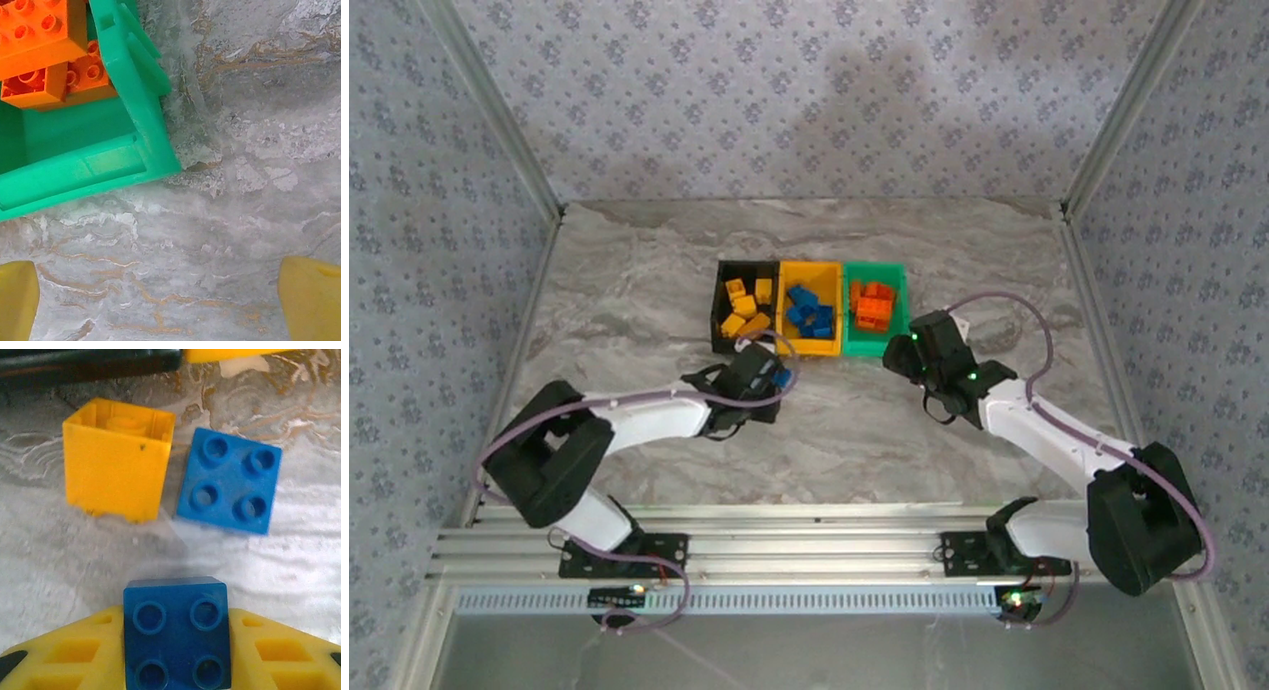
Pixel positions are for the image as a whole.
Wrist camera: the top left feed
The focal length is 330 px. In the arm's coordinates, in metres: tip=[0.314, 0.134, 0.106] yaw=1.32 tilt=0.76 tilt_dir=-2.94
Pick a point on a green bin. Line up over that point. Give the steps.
Green bin: at (52, 166)
Going straight down, the gripper lands at: (224, 251)
Gap right in the picture ≈ -0.074 m
Gap up in the picture ≈ 0.044 m
Picture right, in the arm's axes = (cos(yaw), sin(yaw)) = (cos(1.32), sin(1.32)) = (0.248, 0.969)
Picture up, in the arm's axes = (-sin(yaw), cos(yaw)) = (-0.969, 0.248)
Move = gap right × picture right + gap up × picture up = -0.074 × (0.248, 0.969) + 0.044 × (-0.969, 0.248) = (-0.061, -0.061) m
Goal = tip + move = (0.314, 0.134) + (-0.061, -0.061) = (0.253, 0.073) m
Length of the move = √((-0.061)² + (-0.061)²) = 0.086 m
Lined up before the move (within 0.02 m)? 0.086 ≥ 0.02, so no
